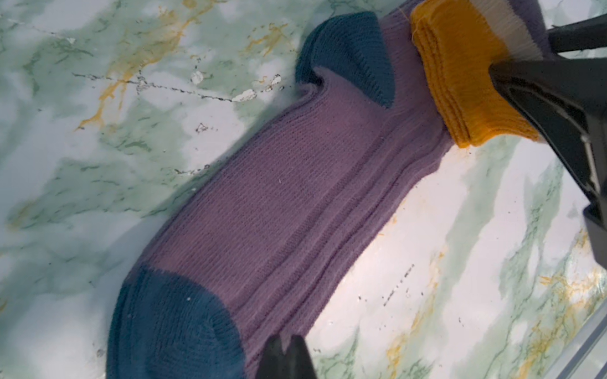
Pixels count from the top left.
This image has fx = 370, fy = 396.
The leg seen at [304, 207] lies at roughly 178mm from the camera.
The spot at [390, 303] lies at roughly 210mm from the camera.
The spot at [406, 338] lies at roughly 217mm from the camera.
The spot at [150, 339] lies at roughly 151mm from the camera.
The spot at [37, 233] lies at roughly 130mm from the camera.
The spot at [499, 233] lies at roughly 250mm from the camera.
